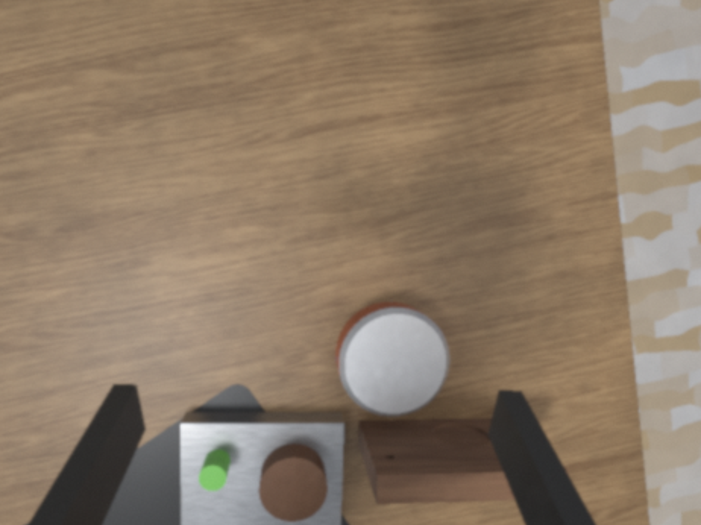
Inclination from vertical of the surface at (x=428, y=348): 90°
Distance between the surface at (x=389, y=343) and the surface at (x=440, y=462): 89 mm
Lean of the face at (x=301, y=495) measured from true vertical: 90°
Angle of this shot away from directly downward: 9°
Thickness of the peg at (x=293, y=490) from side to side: 51 mm
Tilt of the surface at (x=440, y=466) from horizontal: 89°
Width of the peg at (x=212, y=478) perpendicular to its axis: 20 mm
